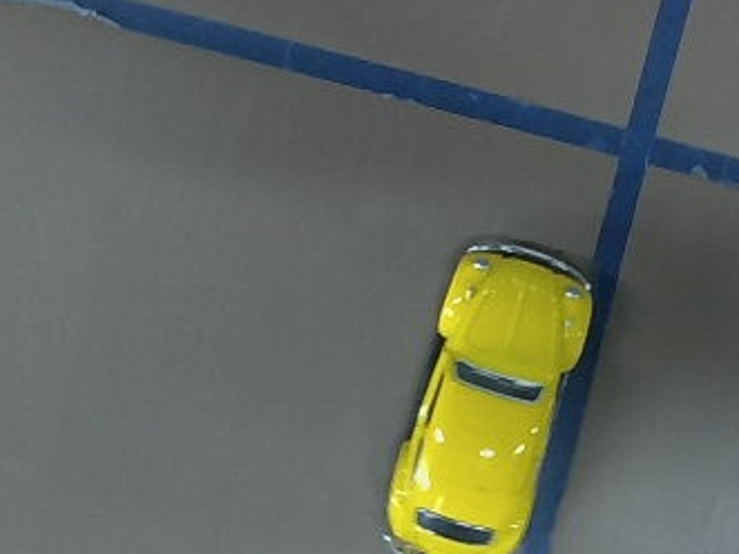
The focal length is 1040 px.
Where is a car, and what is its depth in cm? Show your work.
Pixel: (516, 309)
Edge pixels: (425, 389), (551, 428)
Size in the image = √((551 - 425)² + (428 - 389)²) = 132 px
Physical size ≈ 4.2 cm
Distance from the camera = focal length · physical size / size in the image = 1040 · 4.2 / 132 = 33.1 cm
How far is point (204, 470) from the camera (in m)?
0.355
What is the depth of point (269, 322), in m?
0.350
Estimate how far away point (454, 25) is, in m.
0.340
